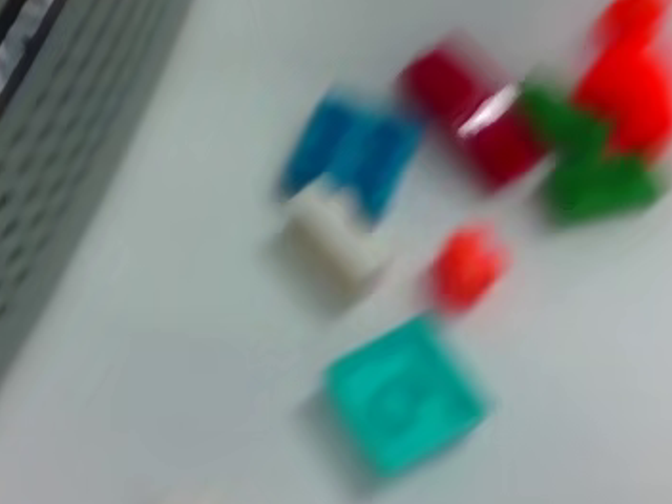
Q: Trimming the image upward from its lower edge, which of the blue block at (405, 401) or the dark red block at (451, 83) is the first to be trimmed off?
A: the blue block
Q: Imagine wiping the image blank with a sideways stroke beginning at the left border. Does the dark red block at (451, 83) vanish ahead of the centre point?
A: no
